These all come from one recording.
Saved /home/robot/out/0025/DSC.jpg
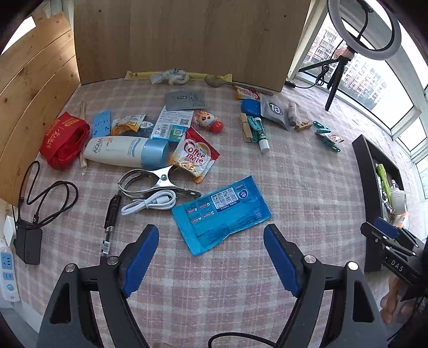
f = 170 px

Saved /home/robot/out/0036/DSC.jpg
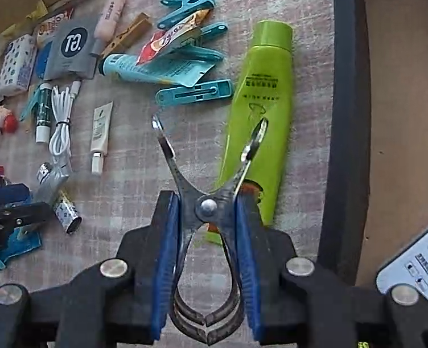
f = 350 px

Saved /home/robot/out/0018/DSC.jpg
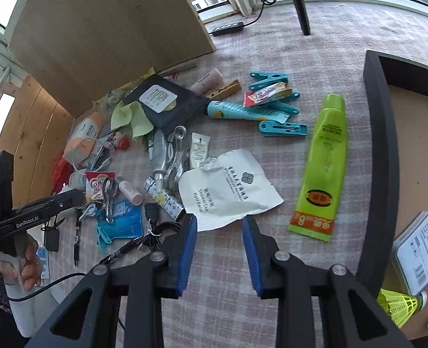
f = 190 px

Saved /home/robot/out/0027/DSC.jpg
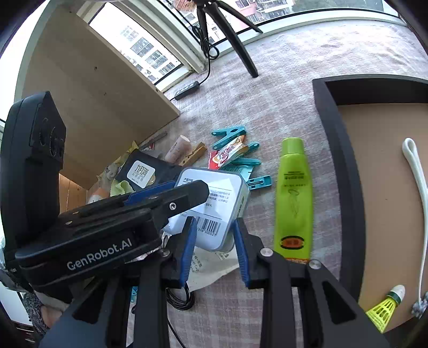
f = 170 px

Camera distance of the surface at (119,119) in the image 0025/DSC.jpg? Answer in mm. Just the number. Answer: 236
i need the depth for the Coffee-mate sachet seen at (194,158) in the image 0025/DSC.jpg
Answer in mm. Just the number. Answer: 224
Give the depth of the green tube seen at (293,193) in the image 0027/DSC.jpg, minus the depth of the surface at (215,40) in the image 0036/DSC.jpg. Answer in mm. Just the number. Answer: -103
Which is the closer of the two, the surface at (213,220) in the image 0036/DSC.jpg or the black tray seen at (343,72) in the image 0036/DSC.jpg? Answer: surface at (213,220) in the image 0036/DSC.jpg
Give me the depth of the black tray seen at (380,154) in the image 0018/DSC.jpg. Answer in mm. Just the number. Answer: 136
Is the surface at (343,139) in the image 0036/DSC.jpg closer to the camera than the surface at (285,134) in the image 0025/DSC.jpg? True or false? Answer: true
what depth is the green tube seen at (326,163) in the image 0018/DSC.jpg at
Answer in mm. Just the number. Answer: 172
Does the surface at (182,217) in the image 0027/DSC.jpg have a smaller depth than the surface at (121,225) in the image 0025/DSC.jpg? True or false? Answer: true
